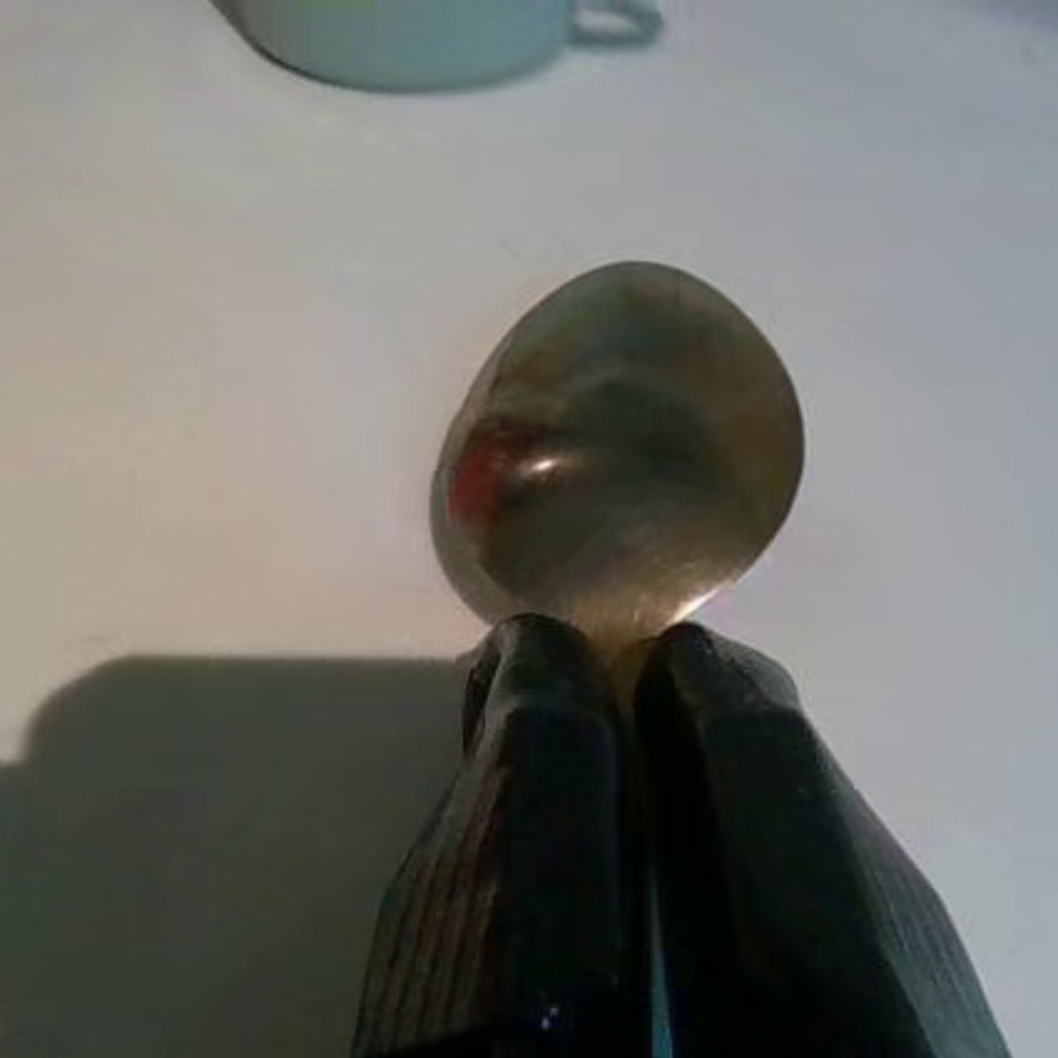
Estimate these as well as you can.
**How far should the jaws open to grab the metal spoon seen at (626, 441)? [cm]**
Roughly 5.2 cm

**Need depth of the metal spoon seen at (626, 441) from the camera. [cm]**
Roughly 12.2 cm

